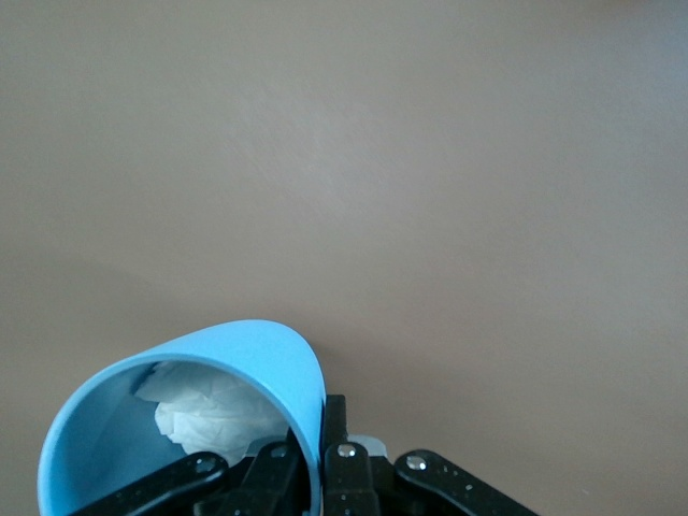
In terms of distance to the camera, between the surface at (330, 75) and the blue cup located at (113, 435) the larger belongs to the surface at (330, 75).
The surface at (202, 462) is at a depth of 4.3 inches.
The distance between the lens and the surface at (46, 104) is 11.7 inches.
